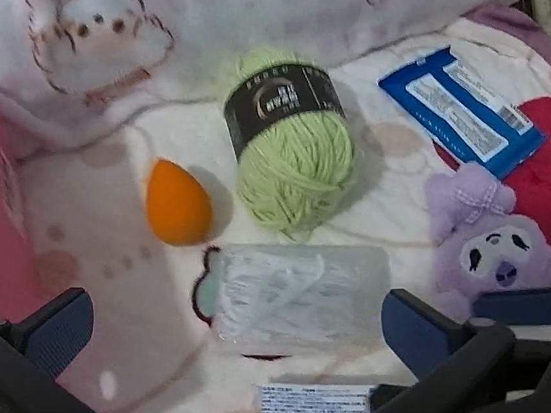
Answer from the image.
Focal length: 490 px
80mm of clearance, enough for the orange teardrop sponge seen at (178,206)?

Yes.

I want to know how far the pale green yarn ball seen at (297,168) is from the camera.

Roughly 251mm.

